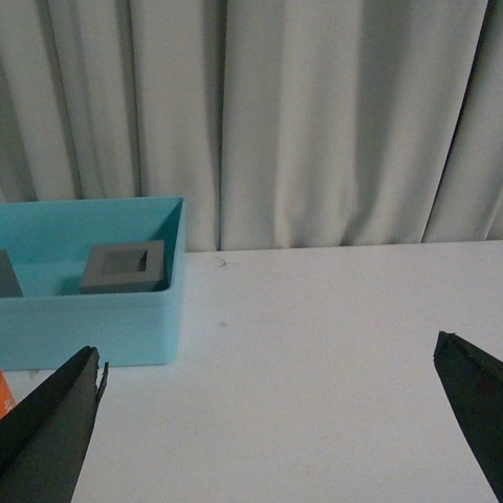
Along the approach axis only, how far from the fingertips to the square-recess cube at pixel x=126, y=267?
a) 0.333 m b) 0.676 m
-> a)
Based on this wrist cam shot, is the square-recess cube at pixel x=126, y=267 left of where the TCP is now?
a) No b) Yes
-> b)
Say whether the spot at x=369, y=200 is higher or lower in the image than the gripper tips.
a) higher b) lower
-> a)
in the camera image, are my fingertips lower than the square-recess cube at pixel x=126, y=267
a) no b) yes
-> b)
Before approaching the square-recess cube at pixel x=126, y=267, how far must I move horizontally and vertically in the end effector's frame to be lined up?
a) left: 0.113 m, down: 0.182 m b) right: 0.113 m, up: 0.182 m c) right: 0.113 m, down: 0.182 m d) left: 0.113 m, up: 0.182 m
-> a)
